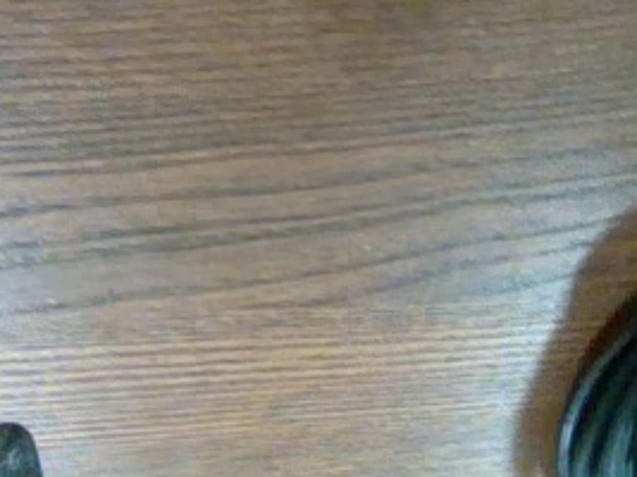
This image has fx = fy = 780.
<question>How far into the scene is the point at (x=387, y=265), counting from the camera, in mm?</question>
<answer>162 millimetres</answer>
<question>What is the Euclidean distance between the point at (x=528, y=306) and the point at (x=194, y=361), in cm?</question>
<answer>7.3 centimetres</answer>
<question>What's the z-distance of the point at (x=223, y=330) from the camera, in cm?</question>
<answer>16.7 centimetres</answer>
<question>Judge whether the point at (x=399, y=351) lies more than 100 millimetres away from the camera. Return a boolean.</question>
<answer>true</answer>
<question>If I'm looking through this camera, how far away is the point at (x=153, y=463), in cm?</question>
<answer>18.2 centimetres</answer>
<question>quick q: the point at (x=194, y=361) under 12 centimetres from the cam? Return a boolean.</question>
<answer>false</answer>
